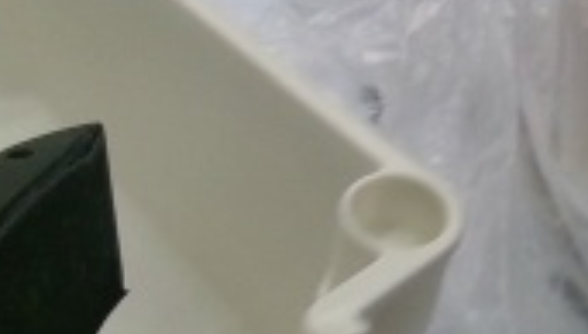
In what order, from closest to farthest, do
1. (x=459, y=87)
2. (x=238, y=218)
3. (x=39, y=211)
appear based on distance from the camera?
1. (x=39, y=211)
2. (x=238, y=218)
3. (x=459, y=87)

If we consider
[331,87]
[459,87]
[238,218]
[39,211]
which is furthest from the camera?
[331,87]

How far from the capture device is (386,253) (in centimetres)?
11.0

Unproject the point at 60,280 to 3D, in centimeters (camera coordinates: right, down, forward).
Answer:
(-2.5, 1.2, 8.4)

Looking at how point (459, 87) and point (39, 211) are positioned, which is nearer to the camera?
point (39, 211)

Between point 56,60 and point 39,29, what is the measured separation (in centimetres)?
1.1

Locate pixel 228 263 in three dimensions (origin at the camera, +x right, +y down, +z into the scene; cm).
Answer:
(-1.5, 2.3, 18.4)

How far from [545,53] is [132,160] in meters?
0.11

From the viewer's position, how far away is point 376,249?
111mm

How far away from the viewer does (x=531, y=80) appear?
0.18 meters

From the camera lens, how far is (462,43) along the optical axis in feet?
0.64

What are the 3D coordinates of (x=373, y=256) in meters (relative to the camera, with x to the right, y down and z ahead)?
(0.012, 0.013, 0.112)

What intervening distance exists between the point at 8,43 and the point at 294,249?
0.13m

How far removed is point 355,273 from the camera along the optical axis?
10.7 centimetres

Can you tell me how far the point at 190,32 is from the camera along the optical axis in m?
0.16

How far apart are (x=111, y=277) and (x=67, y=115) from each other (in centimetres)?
15.2

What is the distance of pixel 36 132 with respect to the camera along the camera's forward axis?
24.3 cm

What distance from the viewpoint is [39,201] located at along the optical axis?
8.0cm

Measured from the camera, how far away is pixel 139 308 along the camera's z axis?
0.20m

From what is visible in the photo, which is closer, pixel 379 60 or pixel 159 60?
pixel 159 60

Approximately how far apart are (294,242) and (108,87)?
0.08 metres

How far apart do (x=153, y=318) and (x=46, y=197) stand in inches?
4.64
